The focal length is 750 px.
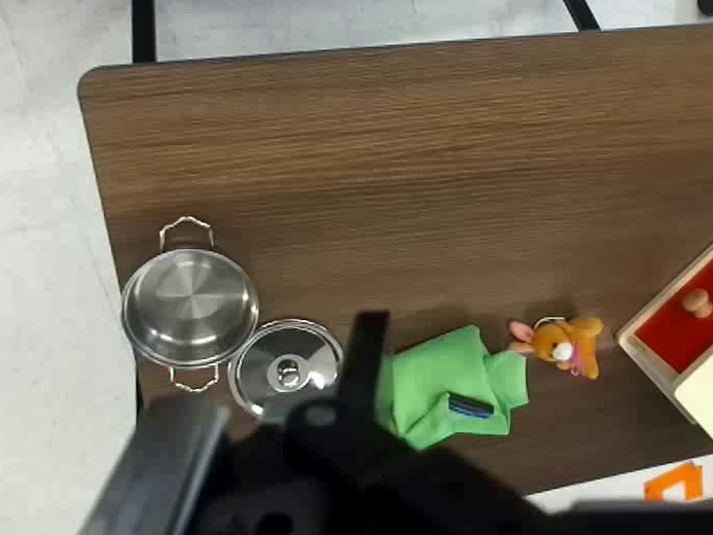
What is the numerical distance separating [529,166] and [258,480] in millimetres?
559

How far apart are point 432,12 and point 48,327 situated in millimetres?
851

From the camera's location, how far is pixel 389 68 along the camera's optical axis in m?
0.59

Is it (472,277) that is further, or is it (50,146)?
(50,146)

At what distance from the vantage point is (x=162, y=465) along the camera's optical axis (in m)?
0.10

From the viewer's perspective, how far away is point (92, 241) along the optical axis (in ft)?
4.43

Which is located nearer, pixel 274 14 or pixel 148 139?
pixel 148 139

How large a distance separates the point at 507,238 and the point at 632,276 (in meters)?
0.13

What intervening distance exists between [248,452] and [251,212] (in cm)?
51.0

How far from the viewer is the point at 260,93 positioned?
585mm

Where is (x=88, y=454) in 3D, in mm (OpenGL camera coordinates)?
(-489, -347, -1509)

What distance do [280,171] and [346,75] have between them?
3.58 inches

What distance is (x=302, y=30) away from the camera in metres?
1.26

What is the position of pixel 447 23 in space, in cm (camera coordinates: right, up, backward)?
(15.6, 42.1, -128.5)

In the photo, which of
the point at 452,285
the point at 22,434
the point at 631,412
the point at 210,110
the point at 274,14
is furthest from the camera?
the point at 22,434

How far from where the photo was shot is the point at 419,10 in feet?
4.17

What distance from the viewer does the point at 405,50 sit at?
58.6 centimetres

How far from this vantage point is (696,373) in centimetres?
58.9

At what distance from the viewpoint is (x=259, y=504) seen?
0.10 m

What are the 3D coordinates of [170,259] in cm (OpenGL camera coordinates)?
(-14.1, 0.6, -61.3)

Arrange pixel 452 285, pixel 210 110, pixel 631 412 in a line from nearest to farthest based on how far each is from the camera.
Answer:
pixel 210 110
pixel 452 285
pixel 631 412

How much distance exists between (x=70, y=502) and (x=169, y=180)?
1.14 meters
